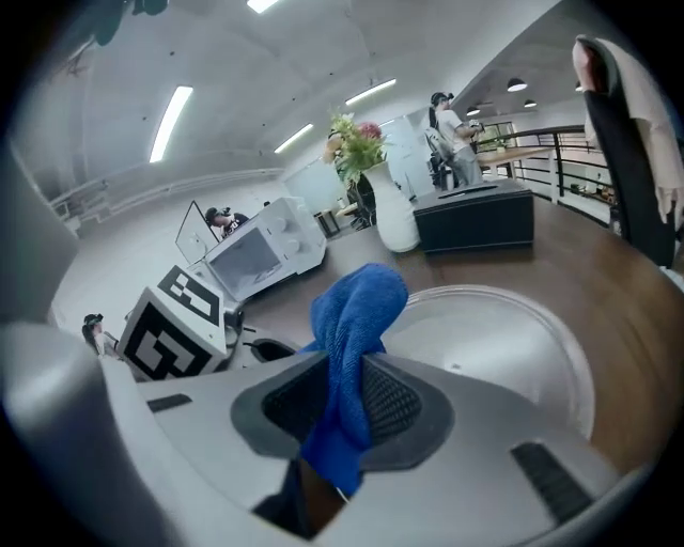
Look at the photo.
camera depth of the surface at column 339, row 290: 13.2 centimetres
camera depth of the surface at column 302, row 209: 58.5 centimetres
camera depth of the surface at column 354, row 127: 24.8 centimetres
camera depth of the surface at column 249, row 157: 361.3 centimetres
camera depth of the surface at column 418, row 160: 371.2 centimetres
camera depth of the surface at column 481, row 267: 21.1 centimetres
